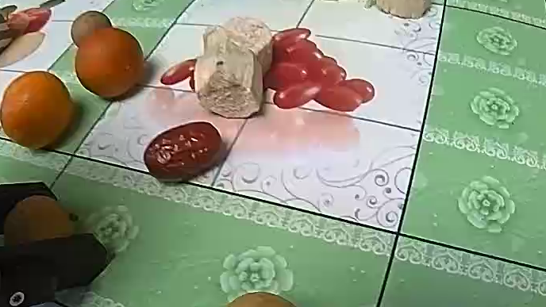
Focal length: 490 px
Suppose the red date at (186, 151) stays put and the brown round fruit at (36, 218) is blown toward it. Would the brown round fruit at (36, 218) drift to the right in the photo?
A: yes B: no
Answer: A
Which way in the image would the brown round fruit at (36, 218) need to slide to cover the red date, left or right?
A: right B: left
Answer: A
